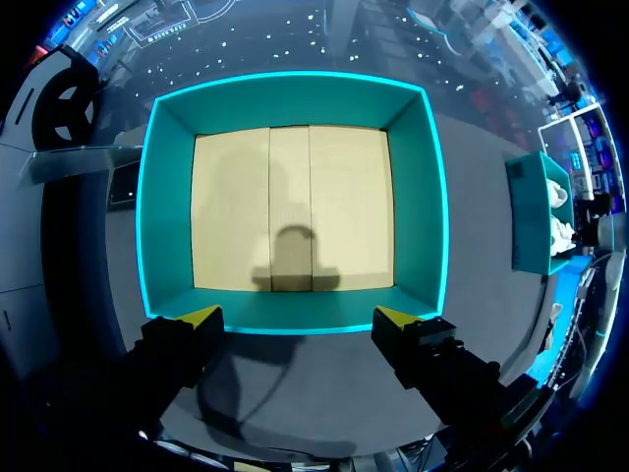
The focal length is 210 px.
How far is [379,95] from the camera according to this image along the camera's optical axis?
229 millimetres

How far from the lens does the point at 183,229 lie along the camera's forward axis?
0.302 meters

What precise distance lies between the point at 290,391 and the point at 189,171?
47.1cm

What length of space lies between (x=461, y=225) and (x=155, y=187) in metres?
0.543

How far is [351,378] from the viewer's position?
345 mm

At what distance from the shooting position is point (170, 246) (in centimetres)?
26.2

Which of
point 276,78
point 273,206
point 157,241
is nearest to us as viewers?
point 276,78

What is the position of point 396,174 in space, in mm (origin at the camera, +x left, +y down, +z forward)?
(-151, -103, 319)

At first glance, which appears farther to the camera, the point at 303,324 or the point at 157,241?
the point at 157,241

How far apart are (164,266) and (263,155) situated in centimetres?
23.5

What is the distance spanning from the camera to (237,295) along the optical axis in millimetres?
305

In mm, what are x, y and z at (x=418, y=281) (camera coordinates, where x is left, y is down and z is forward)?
(-157, 66, 260)

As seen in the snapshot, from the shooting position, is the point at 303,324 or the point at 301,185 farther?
the point at 301,185

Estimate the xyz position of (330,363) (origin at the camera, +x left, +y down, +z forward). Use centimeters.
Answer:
(-4.4, 24.4, 34.3)

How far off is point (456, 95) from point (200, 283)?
731 mm

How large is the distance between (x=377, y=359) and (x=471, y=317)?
257 mm

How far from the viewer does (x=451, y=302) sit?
0.350m

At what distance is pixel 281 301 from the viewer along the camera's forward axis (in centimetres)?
28.5

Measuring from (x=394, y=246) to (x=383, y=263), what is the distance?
0.035 meters

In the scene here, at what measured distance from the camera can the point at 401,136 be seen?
11.09 inches

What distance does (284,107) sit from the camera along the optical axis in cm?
26.6

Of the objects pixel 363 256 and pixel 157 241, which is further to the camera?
pixel 363 256

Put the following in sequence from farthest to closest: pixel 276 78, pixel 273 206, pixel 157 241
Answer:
pixel 273 206
pixel 157 241
pixel 276 78
